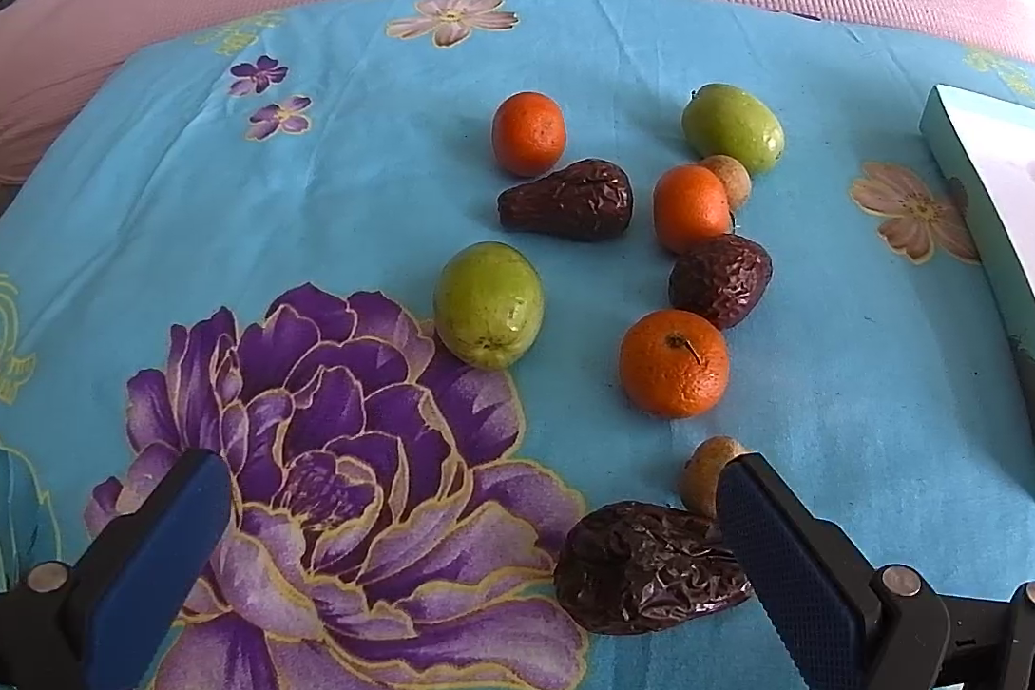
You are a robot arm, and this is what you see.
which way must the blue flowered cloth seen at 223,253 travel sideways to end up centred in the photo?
right
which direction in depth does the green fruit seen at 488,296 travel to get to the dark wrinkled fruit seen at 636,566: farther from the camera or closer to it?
closer
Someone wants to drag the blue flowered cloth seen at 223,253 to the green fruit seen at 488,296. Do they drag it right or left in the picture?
right
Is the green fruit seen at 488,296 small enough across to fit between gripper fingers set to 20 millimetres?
no
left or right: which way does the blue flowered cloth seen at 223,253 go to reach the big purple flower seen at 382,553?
right
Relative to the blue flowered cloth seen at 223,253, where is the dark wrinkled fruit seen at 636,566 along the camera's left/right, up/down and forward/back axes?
right: 154 millimetres, then down: 83 millimetres, then back: 126 millimetres
